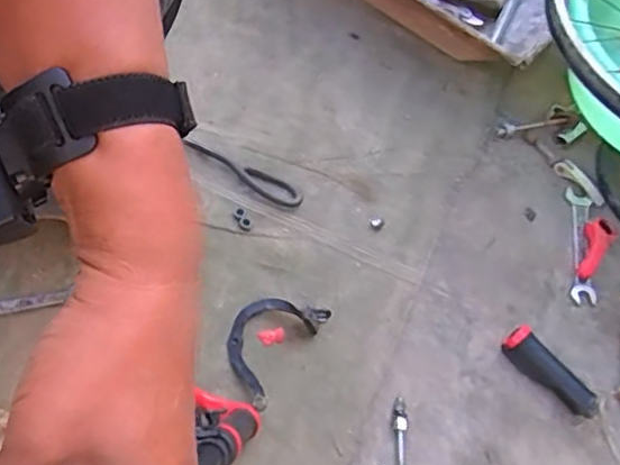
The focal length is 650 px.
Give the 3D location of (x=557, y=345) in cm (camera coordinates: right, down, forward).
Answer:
(26.2, 11.8, 76.4)

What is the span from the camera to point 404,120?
34.14 inches

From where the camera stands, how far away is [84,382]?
0.232m

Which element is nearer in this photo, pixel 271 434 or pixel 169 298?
pixel 169 298

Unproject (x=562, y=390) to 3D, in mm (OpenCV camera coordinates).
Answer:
(252, 157, 727)

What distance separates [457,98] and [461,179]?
13.3 cm

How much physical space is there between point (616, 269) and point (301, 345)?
377 mm

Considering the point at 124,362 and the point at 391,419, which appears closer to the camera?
the point at 124,362

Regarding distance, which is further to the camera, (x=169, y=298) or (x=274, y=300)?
(x=274, y=300)

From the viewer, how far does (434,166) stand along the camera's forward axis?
32.99 inches

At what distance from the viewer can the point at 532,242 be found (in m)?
0.817

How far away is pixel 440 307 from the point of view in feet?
2.522

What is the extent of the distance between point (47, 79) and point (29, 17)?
0.080 feet

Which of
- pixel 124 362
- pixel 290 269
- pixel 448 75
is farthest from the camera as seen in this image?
pixel 448 75

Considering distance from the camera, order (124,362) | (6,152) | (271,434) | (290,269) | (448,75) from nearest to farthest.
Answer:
(124,362) < (6,152) < (271,434) < (290,269) < (448,75)

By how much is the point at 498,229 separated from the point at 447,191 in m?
0.072

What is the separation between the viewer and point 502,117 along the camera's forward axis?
2.914 feet

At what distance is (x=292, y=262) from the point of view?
0.769 m

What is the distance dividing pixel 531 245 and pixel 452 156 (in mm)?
140

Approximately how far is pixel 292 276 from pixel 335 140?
7.74 inches

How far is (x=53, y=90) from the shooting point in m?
0.238

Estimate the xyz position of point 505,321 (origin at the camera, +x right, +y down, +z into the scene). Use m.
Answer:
(0.213, 0.096, 0.774)

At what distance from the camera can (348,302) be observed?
75.6 cm
